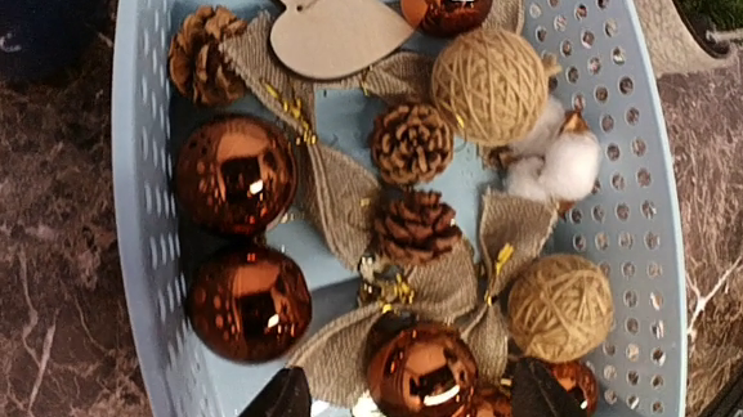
1. Tell me the sideways distance I'd have to cover to line up with the wooden heart @ column 336, row 30. Tell me briefly.
Just about 3 centimetres to the left.
2. What lateral offset separates the cotton boll @ column 568, row 176 from the gripper's fingertips? Tell me briefly.
Looks like 7 centimetres to the right.
3. Is the gripper going to be short of the cotton boll @ column 568, row 176 even after moving 6 centimetres in the direction it points? (Y/N)
Y
4. Find: distance between gripper tips and the bigger pinecone @ column 413, row 151. Tell me briefly.
About 11 centimetres.
5. Determine whether the little pinecone @ column 416, row 228 is within 4.8 centimetres of the end-effector fingertips. (Y/N)
N
6. How much higher or lower than the tool line is the wooden heart @ column 336, row 30, as seen by the wrist camera? Tell me briefly.
6 centimetres up.
